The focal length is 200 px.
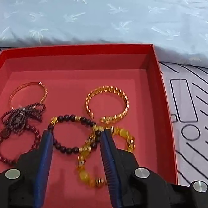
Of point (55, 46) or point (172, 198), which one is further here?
point (55, 46)

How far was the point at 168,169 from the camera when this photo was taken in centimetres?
17.4

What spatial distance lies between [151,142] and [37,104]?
0.513 feet

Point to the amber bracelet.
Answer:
(84, 174)

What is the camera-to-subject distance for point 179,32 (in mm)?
312

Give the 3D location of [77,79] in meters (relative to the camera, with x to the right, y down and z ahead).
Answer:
(-0.039, -0.037, 0.297)

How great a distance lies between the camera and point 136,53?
0.923 feet

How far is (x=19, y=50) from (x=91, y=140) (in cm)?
18.3

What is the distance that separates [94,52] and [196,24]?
216 mm

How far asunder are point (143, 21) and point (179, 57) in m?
0.103

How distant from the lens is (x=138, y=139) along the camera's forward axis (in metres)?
0.231

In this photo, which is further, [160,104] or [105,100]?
[105,100]

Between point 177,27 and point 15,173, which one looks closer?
point 15,173

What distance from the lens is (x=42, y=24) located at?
0.341 metres

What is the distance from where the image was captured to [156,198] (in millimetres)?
67

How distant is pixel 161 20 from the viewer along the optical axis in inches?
13.41

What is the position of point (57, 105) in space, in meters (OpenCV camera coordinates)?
(-0.064, 0.003, 0.268)

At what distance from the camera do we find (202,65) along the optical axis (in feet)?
0.949
